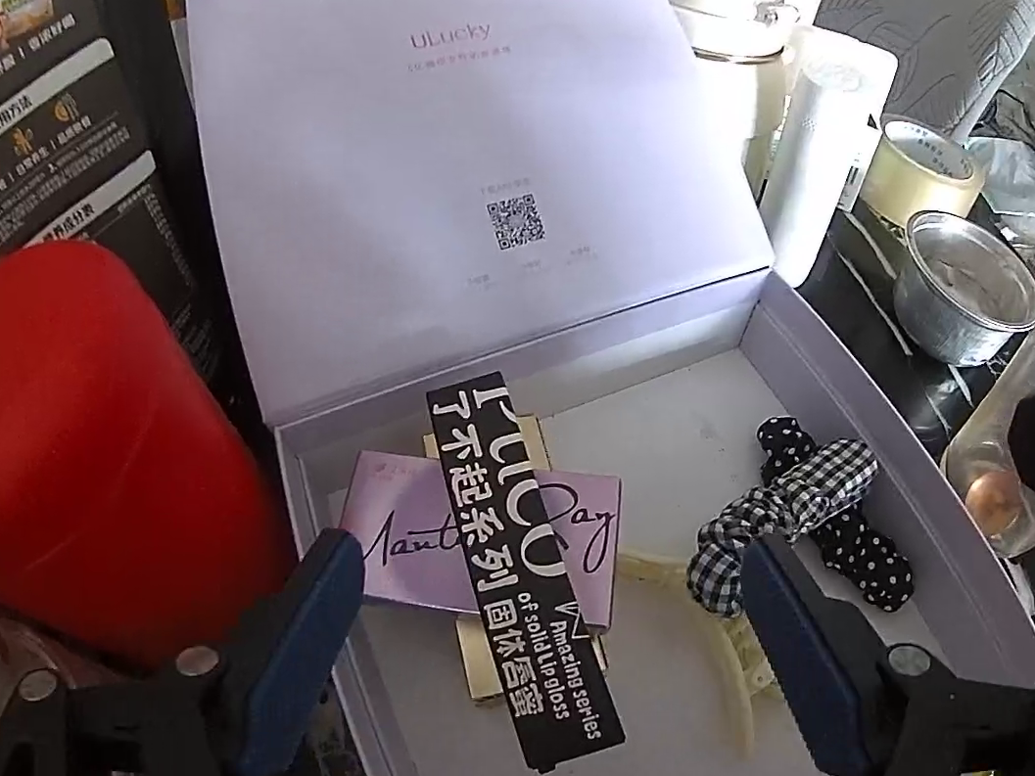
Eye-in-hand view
camera proximity the black lip-gloss box at (520, 576) vs the lavender gift box at (879, 433) = black lip-gloss box
breadth of the black lip-gloss box at (520, 576) (centimetres) = 2.5
3D distance between the lavender gift box at (879, 433) and the black lip-gloss box at (520, 576) (centimetres) = 16.2
